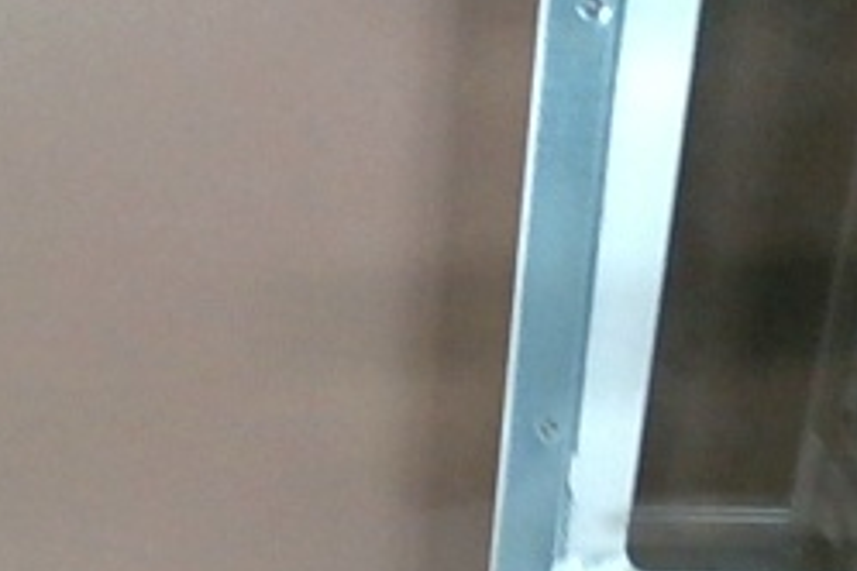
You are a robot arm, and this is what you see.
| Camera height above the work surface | 36.9 centimeters. |
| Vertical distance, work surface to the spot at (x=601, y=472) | 3.6 centimeters. |
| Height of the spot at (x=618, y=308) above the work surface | 3.7 centimeters. |
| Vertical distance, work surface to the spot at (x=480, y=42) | 0.0 centimeters. |
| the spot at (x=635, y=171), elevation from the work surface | 3.7 centimeters. |
